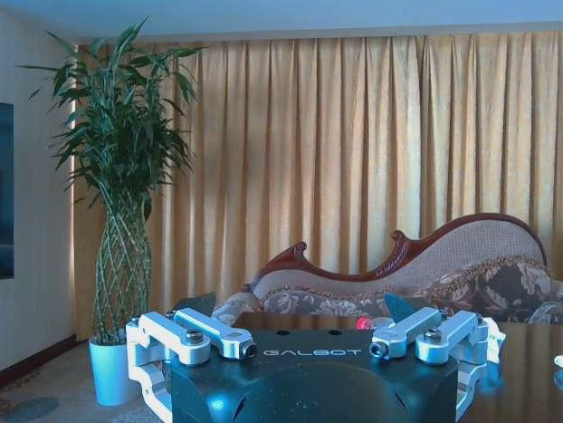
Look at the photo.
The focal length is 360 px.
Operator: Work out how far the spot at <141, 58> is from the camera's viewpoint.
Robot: 2.094 meters
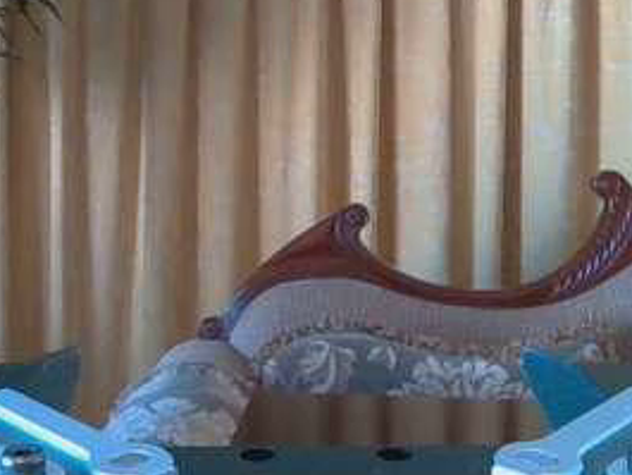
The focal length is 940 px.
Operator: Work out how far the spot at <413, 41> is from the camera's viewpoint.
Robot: 2.585 meters
